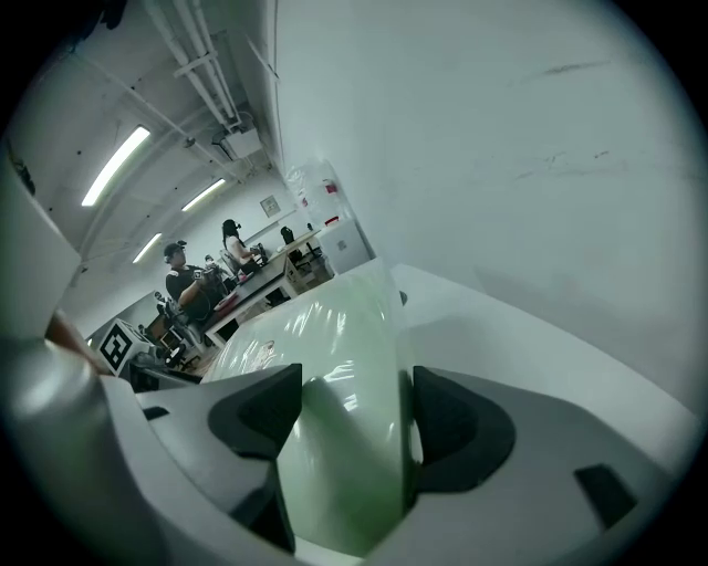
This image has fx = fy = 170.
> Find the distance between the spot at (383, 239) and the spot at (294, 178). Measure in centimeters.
72.2 cm
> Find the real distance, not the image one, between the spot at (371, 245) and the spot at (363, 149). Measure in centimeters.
66.1 cm
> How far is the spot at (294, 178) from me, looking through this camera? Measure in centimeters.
97.1 cm
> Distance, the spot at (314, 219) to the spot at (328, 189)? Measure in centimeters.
23.4 cm
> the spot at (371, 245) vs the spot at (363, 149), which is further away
the spot at (371, 245)
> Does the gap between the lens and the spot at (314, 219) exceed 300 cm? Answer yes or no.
no
